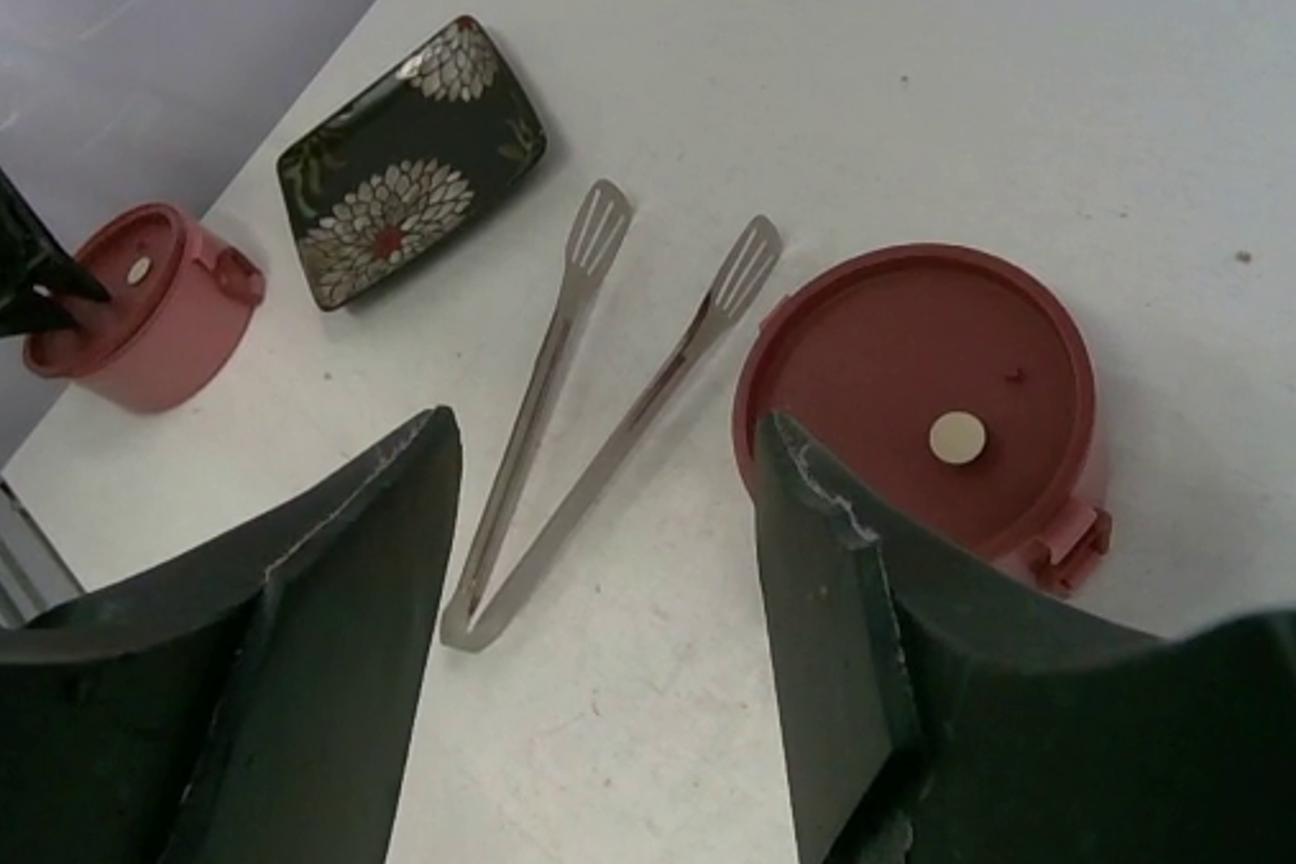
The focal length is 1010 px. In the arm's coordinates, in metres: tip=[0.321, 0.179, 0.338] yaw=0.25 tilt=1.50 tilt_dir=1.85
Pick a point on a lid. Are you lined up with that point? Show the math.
Lid: at (929, 359)
Where the gripper would land if lowered straight down: (976, 789)
Gap right in the image ≈ 0.019 m, ignoring height (the point only appears left of the landing spot because of the viewpoint)
Gap up in the image ≈ 0.152 m
Image right, in the arm's axes = (cos(yaw), sin(yaw)) = (cos(0.25), sin(0.25)) = (0.969, 0.247)
Image up, in the arm's axes = (-sin(yaw), cos(yaw)) = (-0.247, 0.969)
Move = gap right * image right + gap up * image up = 0.019 * (0.969, 0.247) + 0.152 * (-0.247, 0.969) = (-0.019, 0.152) m
Goal = tip + move = (0.321, 0.179) + (-0.019, 0.152) = (0.302, 0.331) m
Length of the move = sqrt((-0.019)^2 + 0.152^2) = 0.153 m
Lined up (within 0.02 m)? 0.153 >= 0.02, so no
